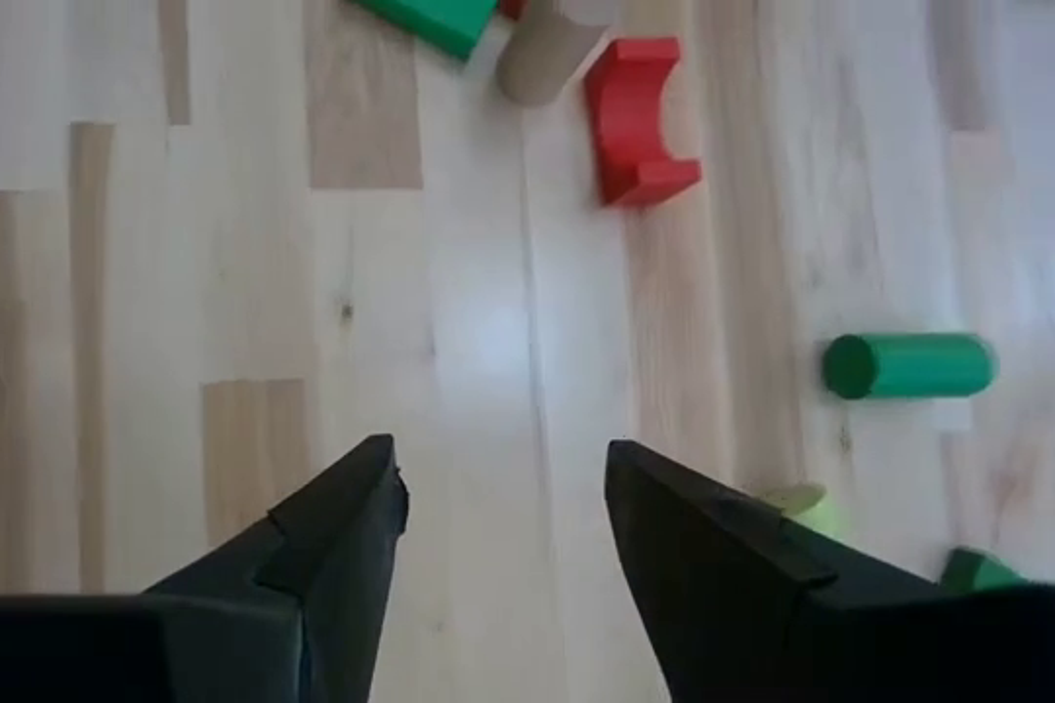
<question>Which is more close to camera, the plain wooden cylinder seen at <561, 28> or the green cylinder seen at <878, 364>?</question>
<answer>plain wooden cylinder</answer>
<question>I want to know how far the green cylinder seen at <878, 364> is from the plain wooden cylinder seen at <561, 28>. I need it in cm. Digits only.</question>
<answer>19.0</answer>
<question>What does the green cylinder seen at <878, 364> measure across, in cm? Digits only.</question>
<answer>2.7</answer>
